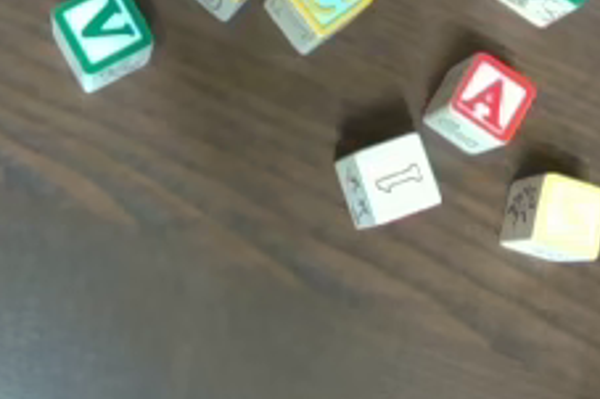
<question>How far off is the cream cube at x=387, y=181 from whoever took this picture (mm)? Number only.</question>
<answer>342</answer>
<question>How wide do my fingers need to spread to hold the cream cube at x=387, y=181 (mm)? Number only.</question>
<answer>35</answer>
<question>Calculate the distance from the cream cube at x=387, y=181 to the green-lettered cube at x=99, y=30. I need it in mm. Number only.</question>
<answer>127</answer>
